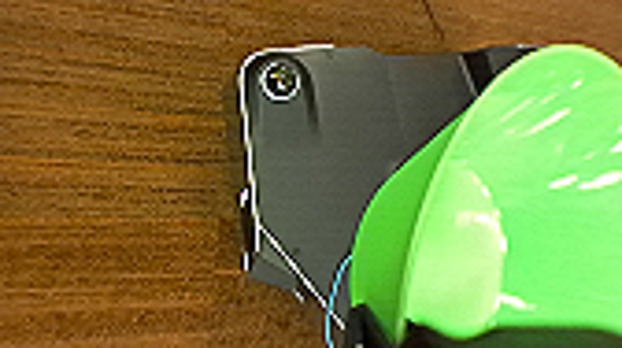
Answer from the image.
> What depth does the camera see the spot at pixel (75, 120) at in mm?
It's roughly 690 mm from the lens.
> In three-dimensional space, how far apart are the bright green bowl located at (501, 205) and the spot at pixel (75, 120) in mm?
I'd say 785 mm.
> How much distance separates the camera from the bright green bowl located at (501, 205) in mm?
It's about 191 mm away.
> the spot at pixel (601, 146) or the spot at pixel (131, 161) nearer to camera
The closer one is the spot at pixel (601, 146).
